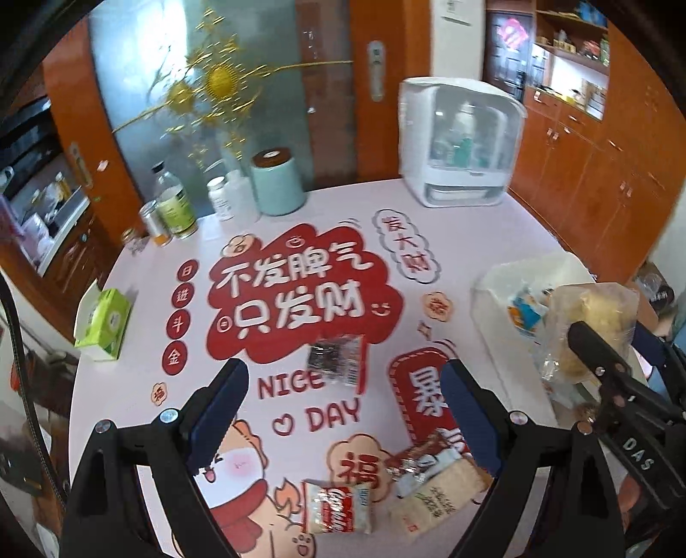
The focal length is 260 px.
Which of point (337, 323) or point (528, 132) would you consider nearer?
point (337, 323)

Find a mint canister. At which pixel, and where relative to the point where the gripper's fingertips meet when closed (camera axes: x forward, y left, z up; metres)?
(279,180), offset (0.375, 0.128, 0.264)

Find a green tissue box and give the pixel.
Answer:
(103, 322)

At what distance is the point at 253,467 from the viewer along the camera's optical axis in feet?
0.85

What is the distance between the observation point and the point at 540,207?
1547 mm

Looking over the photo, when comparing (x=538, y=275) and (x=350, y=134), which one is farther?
(x=350, y=134)

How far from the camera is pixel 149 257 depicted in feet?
1.73

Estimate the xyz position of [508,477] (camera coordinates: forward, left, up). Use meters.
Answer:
(0.045, -0.044, -0.049)

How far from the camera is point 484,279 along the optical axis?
1.110ft

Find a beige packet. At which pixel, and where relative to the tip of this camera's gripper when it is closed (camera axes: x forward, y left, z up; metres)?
(437, 494), offset (0.087, -0.109, -0.195)

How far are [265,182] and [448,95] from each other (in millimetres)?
421

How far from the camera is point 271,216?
57.6cm

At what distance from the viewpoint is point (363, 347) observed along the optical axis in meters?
0.36

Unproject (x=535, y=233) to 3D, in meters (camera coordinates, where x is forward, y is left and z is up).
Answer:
(0.499, -0.469, 0.138)

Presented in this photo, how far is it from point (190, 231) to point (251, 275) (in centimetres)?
25.4

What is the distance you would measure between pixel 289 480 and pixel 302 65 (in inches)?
29.45

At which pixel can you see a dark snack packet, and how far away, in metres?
[336,358], 0.348 metres

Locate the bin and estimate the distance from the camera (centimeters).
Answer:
(497,279), 34.7 centimeters

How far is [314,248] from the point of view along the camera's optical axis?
1.626 ft

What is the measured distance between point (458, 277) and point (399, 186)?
1.046ft

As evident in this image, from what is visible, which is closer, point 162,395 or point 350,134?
point 162,395

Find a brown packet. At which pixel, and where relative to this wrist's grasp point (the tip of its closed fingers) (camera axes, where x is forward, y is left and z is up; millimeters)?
(416, 459), offset (120, -87, -160)

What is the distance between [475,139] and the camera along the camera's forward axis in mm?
454
